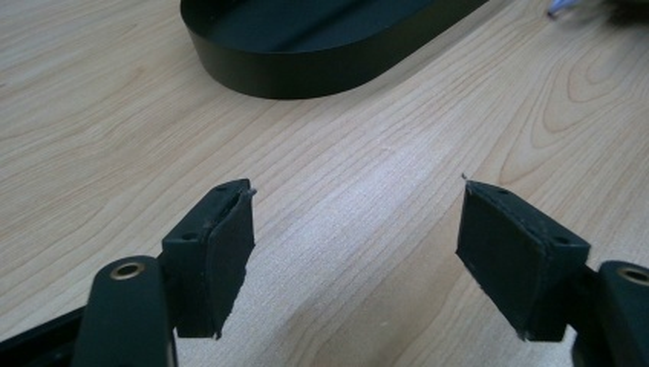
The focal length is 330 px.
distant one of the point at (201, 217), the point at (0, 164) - The point at (0, 164).
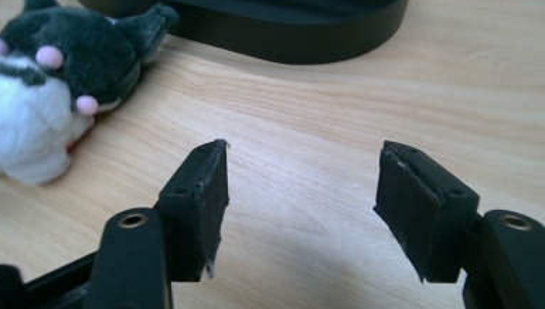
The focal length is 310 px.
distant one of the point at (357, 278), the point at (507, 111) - The point at (507, 111).
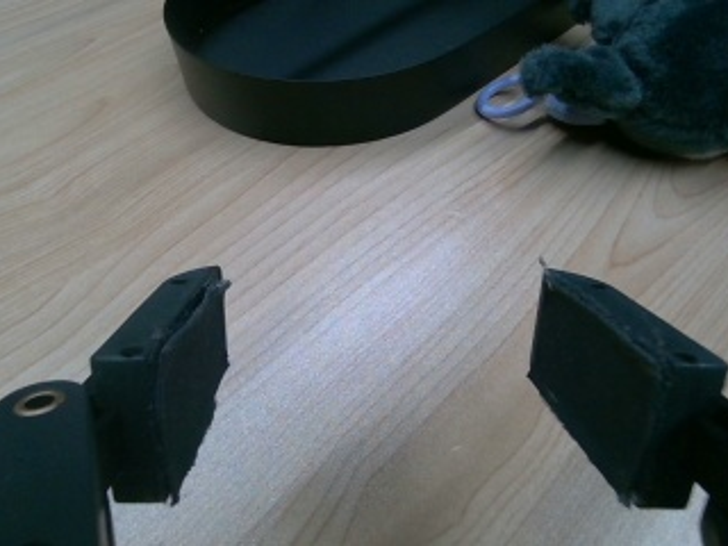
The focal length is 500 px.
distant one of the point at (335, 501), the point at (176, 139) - The point at (176, 139).
